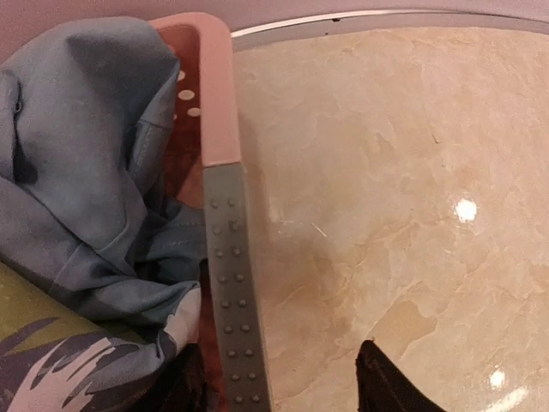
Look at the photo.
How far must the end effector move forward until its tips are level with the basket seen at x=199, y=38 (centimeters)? Around 5.4 cm.
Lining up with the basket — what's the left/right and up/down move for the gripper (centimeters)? 2.9 cm to the left, then 10.0 cm up.
